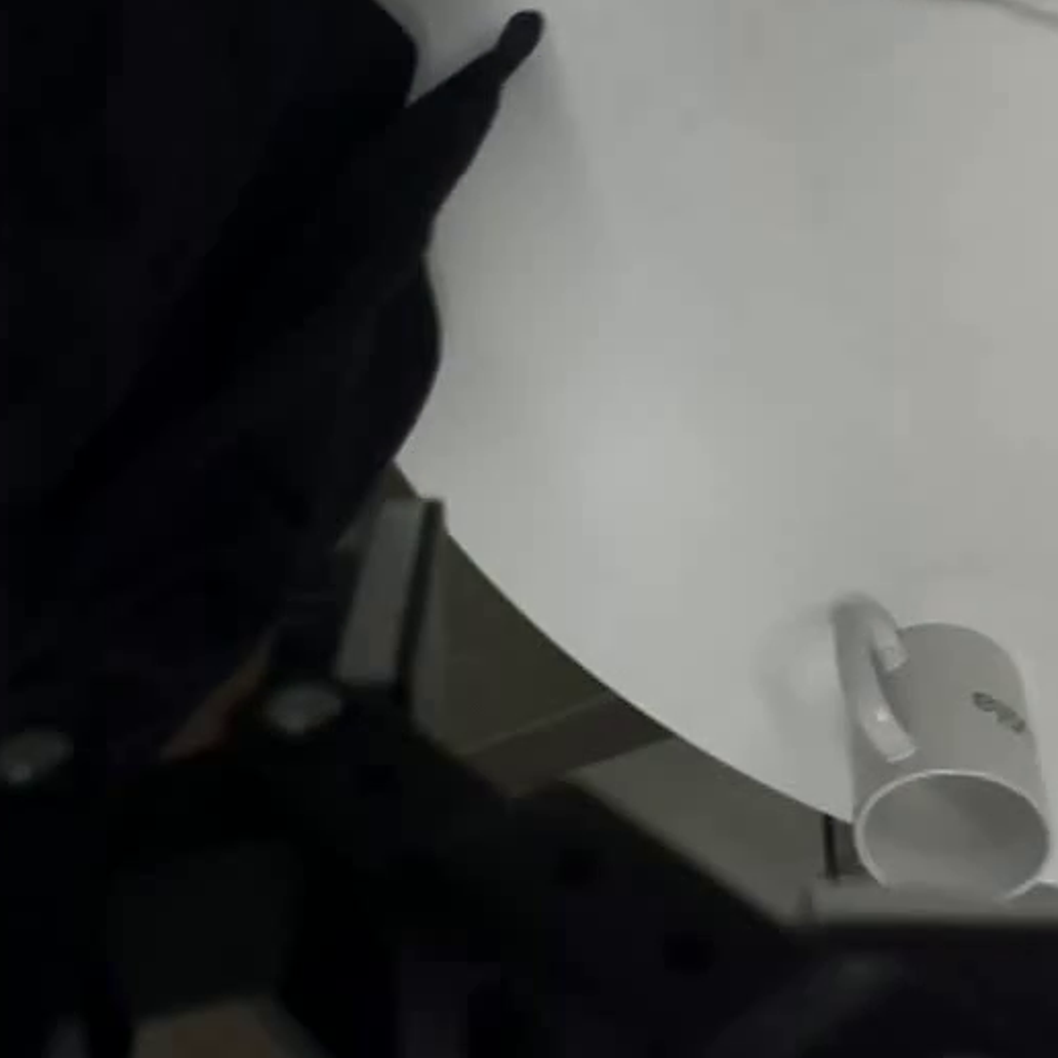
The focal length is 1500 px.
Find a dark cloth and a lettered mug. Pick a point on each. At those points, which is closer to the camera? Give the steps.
Dark cloth: pixel (105, 158), depth ≈ 31.0 cm
Lettered mug: pixel (944, 749), depth ≈ 61.0 cm
Comparison: 31.0 < 61.0
Closer to the camera: dark cloth
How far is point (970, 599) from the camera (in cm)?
67.5
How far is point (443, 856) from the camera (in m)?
0.093
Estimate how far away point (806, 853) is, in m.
1.248
